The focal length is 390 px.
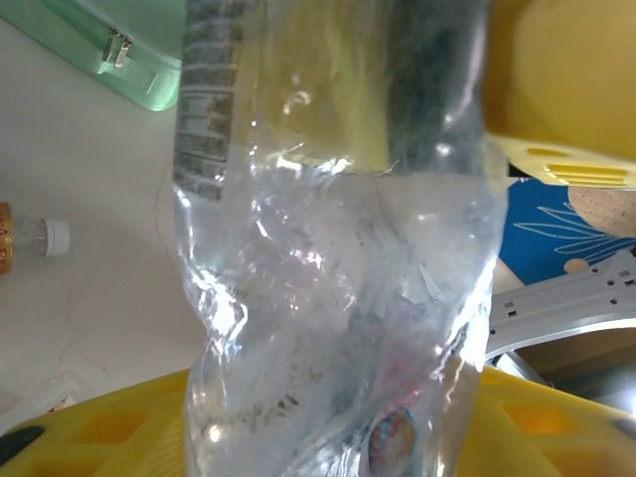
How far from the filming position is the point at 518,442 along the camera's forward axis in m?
0.06

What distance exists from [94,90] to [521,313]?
561 millimetres

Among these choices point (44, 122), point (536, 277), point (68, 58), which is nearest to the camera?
point (44, 122)

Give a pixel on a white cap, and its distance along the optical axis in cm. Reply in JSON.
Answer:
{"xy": [58, 238], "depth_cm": 32.5}

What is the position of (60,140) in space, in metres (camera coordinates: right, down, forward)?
(-0.281, -0.106, 0.421)

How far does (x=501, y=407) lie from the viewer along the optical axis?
0.07m

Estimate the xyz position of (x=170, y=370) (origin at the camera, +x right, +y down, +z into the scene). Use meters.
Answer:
(-0.139, 0.124, 0.365)

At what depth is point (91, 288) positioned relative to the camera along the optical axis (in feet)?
1.18

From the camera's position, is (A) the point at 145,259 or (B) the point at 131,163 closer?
(A) the point at 145,259

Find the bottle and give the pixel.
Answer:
[339,247]

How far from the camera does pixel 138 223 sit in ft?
1.40

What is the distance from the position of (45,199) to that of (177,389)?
0.39 m

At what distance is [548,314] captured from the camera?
38.0cm

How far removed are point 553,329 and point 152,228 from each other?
430 mm

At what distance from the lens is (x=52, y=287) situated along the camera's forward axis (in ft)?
1.11

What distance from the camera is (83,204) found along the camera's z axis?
399mm

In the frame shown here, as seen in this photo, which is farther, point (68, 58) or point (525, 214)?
point (525, 214)

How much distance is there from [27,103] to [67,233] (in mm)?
194

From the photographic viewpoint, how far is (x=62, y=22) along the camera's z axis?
0.44 m
